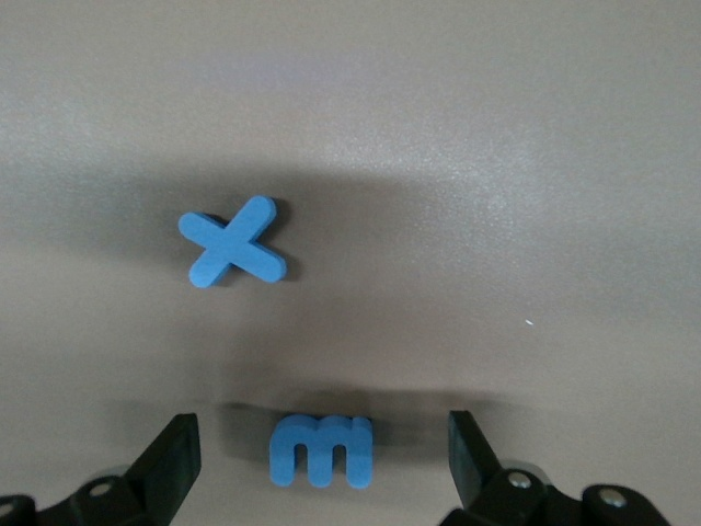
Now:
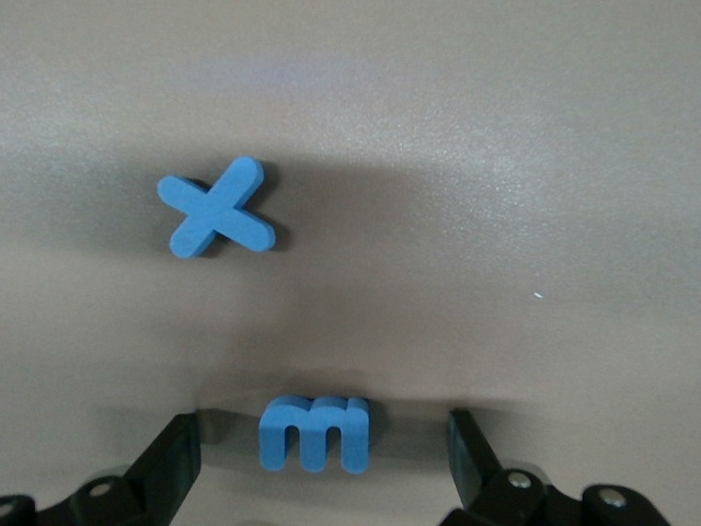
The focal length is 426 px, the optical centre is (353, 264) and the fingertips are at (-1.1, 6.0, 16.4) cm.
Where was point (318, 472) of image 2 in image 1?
[324, 487]
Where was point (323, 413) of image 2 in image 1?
[330, 432]
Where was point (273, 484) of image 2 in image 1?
[280, 494]
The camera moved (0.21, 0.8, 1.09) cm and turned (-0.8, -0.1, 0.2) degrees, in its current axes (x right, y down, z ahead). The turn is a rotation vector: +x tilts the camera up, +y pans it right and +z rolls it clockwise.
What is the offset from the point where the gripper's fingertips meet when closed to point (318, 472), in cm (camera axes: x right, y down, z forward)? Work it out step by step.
In image 1: (324, 487)
Lens distortion: small
Corrected for the turn = (324, 487) rotated by (0.8, 0.1, -0.2) degrees = (326, 480)
Shift in x = 326 - 318 = 8 px, too small to triangulate
Estimated depth: about 14.9 cm
Right of the camera = (x - centre x) * depth / focal length = (318 - 353) * 14.9 / 426 = -1.2 cm
Down from the camera = (y - centre y) * depth / focal length = (472 - 264) * 14.9 / 426 = 7.3 cm
Offset = (right, down, depth) - fingertips = (-1.2, 7.3, 14.9) - (-1.1, 6.0, 16.4) = (-0.1, 1.3, -1.5) cm
Is that point where the fingertips would close? maybe
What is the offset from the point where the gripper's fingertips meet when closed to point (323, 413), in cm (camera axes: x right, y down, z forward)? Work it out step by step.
In image 1: (330, 432)
Lens distortion: small
Corrected for the turn = (330, 432) rotated by (0.8, 0.1, -0.2) degrees = (331, 425)
Shift in y = 425 - 413 = 12 px
Pixels from centre = 425 - 264 = 161 px
Depth = (focal length * move down - pixels from centre * move ahead) / shift = (426 * 0.8 - 161 * 1.09) / 12 = (340.8 - 175.49) / 12 = 165.31 / 12 = 13.8 cm
Right of the camera = (x - centre x) * depth / focal length = (323 - 353) * 13.8 / 426 = -1.0 cm
Down from the camera = (y - centre y) * depth / focal length = (413 - 264) * 13.8 / 426 = 4.8 cm
Offset = (right, down, depth) - fingertips = (-1.0, 4.8, 13.8) - (-1.1, 6.0, 16.4) = (0.1, -1.2, -2.6) cm
Is that point where the fingertips would close? maybe
